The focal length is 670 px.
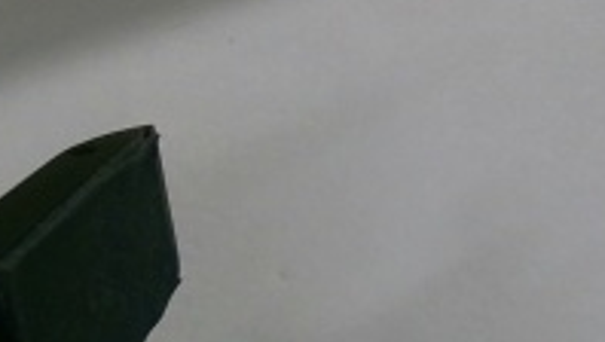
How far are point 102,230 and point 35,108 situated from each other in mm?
126

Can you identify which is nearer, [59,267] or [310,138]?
[59,267]

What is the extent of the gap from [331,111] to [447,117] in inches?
1.36

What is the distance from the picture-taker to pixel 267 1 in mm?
228

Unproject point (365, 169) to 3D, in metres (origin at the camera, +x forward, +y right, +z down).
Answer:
(0.186, 0.018, 0.000)

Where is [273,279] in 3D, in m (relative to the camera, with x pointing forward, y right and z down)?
(0.165, -0.007, 0.027)

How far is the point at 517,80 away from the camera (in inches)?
8.11

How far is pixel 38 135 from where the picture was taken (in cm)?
19.3

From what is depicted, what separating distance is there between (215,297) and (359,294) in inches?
1.36

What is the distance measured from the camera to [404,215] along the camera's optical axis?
0.176 m

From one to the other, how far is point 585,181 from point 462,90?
0.047m

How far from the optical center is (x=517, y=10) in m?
0.226

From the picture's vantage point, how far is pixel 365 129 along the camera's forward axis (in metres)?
0.195

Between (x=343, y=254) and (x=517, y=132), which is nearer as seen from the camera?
(x=343, y=254)

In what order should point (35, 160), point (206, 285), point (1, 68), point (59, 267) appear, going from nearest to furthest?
point (59, 267) < point (206, 285) < point (35, 160) < point (1, 68)

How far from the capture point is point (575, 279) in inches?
6.42

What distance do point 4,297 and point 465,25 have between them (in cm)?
18.4

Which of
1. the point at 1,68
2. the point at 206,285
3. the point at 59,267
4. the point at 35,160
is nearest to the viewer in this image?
the point at 59,267

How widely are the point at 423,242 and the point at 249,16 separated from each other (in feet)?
0.323

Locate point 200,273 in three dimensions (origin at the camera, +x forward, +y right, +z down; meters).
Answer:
(0.167, -0.024, 0.025)

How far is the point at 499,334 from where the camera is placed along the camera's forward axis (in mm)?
155

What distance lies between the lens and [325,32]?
21.9cm
